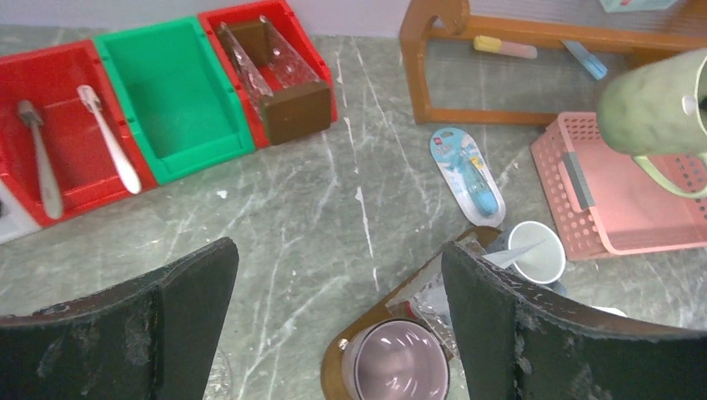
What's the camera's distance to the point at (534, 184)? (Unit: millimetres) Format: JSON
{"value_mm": 557}
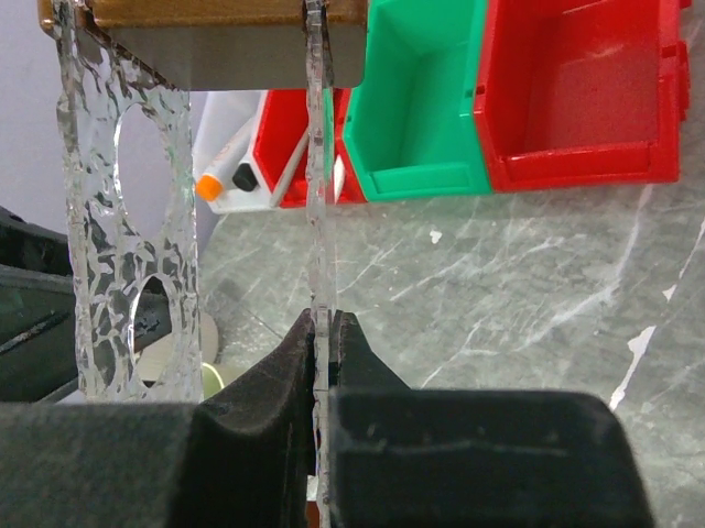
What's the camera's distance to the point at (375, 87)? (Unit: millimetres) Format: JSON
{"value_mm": 432}
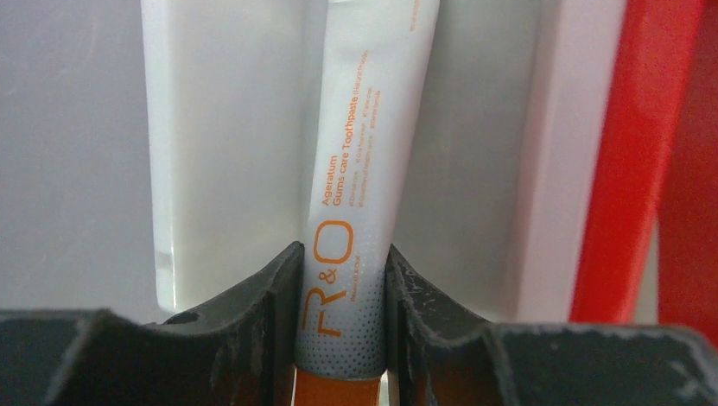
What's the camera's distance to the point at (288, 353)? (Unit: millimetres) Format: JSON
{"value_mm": 111}
